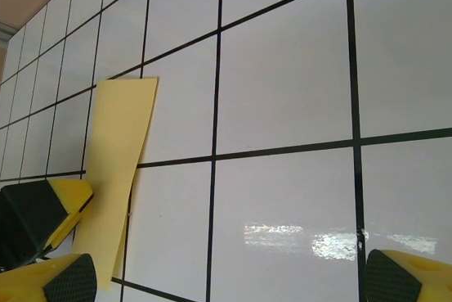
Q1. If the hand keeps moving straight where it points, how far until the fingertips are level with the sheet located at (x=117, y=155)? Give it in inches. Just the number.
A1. 8.2

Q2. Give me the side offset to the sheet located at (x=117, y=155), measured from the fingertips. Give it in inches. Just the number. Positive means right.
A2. -4.1

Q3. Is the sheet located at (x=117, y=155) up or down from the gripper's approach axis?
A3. down

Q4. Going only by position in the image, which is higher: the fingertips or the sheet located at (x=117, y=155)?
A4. the sheet located at (x=117, y=155)

